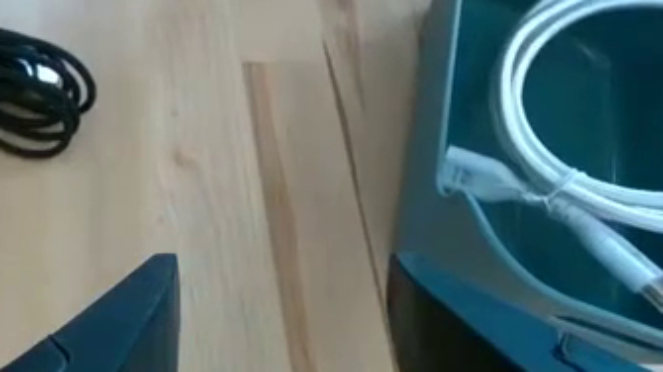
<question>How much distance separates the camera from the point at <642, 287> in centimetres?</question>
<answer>25.0cm.</answer>
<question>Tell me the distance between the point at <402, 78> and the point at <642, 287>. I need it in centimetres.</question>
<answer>14.1cm.</answer>
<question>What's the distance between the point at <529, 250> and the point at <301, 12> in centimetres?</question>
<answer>15.5cm.</answer>
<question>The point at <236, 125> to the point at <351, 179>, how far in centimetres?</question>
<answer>5.6cm.</answer>
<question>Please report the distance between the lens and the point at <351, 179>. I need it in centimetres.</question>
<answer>29.2cm.</answer>
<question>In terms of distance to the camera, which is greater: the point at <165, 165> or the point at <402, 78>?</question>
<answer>The point at <402, 78>.</answer>
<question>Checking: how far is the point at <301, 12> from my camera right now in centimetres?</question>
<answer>31.8cm.</answer>
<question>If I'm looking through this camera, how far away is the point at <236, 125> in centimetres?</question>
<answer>27.9cm.</answer>
